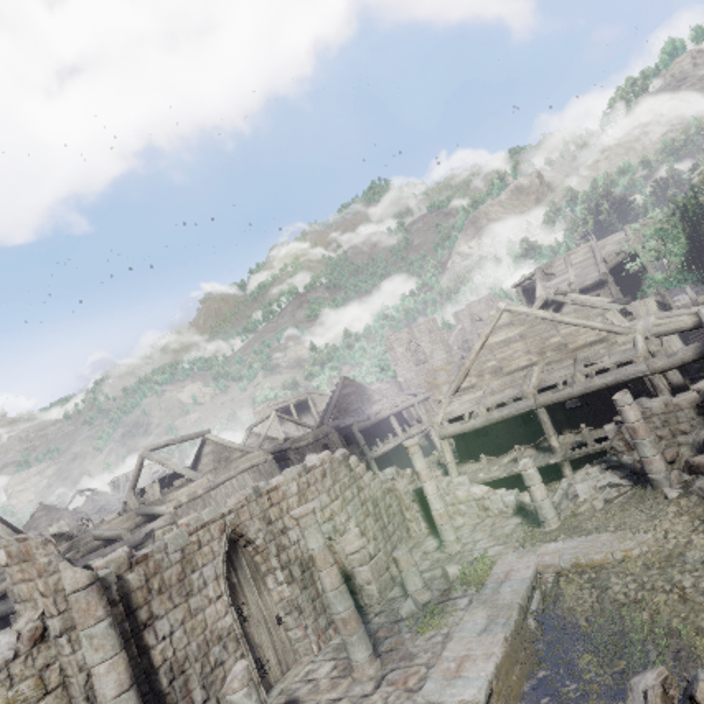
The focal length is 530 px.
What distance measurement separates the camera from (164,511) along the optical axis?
24.2 metres

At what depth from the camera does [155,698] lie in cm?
1099

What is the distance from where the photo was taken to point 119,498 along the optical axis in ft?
249

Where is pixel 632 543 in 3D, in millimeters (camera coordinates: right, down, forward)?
(6847, 4677, 13676)

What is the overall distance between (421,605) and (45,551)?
1005cm

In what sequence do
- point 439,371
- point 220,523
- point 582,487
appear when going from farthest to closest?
point 439,371, point 582,487, point 220,523

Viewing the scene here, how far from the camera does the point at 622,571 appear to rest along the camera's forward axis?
12.9 metres

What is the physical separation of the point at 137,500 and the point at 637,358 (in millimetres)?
23964

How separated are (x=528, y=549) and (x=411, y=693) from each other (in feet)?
19.5

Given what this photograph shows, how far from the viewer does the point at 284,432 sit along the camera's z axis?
65.1m

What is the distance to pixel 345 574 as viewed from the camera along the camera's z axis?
1711 centimetres

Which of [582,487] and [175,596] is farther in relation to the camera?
[582,487]

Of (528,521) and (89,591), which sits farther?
(528,521)

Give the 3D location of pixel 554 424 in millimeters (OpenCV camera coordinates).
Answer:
(8666, 3088, 23476)

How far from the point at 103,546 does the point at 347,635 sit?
1570 cm

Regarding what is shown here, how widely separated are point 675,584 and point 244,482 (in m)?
23.8

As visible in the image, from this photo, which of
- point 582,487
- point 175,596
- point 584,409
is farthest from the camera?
point 584,409

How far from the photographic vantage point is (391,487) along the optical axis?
22.1 meters

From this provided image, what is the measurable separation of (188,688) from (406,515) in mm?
11801

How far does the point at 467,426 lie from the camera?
2324cm

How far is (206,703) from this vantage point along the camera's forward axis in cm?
1188

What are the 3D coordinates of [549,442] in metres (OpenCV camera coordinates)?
(7.72, 3.53, 21.48)

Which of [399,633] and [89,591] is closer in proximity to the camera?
[89,591]
